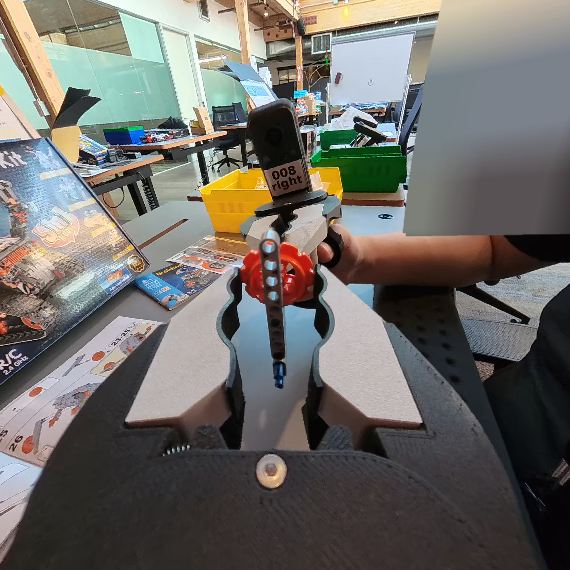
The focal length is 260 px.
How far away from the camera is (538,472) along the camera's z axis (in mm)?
185

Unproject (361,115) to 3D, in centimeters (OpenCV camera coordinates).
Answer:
(44.6, -99.9, 155.1)

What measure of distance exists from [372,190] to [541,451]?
777 mm

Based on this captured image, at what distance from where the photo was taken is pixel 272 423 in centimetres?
23.4

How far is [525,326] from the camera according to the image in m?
0.449

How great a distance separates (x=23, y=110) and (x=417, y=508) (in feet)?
15.707

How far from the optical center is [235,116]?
16.326 ft

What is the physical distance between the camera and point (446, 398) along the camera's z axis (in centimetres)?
6.7

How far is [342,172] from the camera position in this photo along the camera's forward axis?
2.715 feet

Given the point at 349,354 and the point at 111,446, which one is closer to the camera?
the point at 111,446

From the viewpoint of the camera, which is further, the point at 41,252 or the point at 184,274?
the point at 184,274

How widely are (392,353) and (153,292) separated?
16.49 inches

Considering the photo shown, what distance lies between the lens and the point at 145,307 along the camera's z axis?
1.281 ft

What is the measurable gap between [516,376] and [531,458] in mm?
78

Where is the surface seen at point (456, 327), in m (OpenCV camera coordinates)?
(0.195, 0.049, 0.296)

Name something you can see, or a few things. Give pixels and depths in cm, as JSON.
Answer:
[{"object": "grey holed beam", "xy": [272, 304], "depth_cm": 11.1}, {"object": "orange gear", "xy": [292, 281], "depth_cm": 12.9}, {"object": "kit box", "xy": [39, 244], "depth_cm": 31.8}, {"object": "blue pin", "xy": [280, 374], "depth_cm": 13.1}]

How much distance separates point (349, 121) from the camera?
163.8 centimetres

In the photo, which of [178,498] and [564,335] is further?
[564,335]
